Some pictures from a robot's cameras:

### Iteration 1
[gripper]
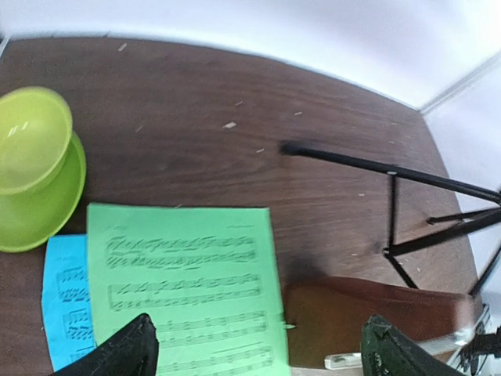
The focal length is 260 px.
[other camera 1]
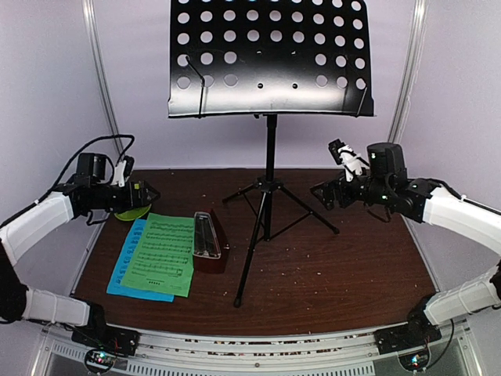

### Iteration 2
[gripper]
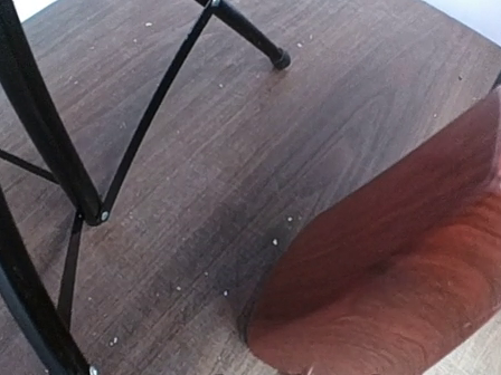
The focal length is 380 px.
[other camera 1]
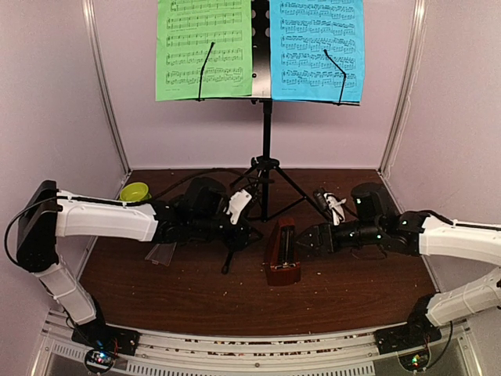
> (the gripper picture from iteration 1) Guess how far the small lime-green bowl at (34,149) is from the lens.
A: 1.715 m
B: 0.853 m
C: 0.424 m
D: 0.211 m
D
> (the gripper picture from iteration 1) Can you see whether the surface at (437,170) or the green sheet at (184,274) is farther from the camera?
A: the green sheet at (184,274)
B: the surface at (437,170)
B
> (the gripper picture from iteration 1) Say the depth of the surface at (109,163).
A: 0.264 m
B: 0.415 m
A
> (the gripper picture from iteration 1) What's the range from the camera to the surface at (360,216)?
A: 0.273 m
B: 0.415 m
B
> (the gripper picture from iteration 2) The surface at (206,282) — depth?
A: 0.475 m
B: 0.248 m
B
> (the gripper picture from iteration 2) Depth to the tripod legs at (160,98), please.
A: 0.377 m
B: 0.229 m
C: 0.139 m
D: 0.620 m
B
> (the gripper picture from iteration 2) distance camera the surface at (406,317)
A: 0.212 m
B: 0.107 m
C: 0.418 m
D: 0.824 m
B
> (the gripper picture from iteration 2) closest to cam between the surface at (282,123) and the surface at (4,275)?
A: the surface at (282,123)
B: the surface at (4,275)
B
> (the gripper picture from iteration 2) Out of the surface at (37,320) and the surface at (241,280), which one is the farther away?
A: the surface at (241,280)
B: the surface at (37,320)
A
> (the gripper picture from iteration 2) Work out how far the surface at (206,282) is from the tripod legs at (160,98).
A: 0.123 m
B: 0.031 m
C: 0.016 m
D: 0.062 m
A
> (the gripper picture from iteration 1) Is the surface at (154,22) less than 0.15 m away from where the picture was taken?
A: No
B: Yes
A
